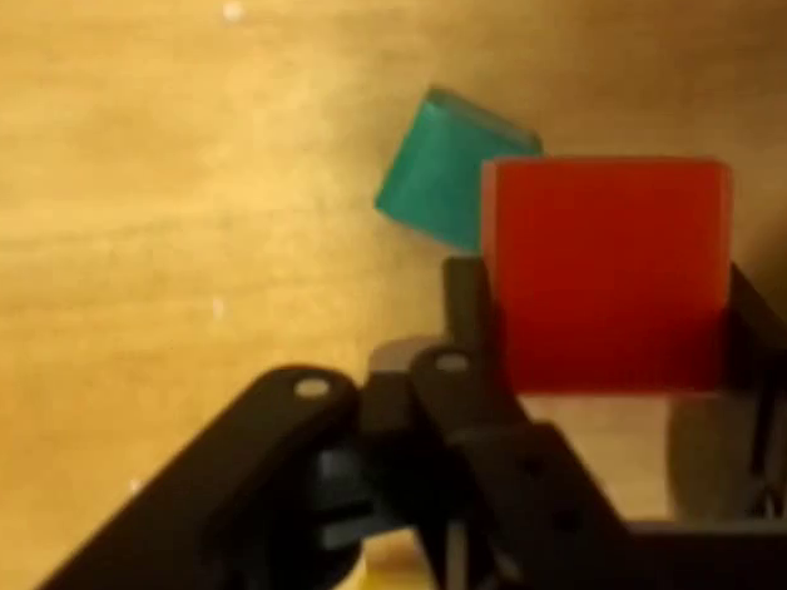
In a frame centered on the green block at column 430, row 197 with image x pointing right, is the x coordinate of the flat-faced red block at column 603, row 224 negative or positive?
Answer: positive
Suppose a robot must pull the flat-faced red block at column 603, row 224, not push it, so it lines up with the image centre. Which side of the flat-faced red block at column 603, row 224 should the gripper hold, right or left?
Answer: left
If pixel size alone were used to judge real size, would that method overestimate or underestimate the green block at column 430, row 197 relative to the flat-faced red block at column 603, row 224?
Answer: underestimate
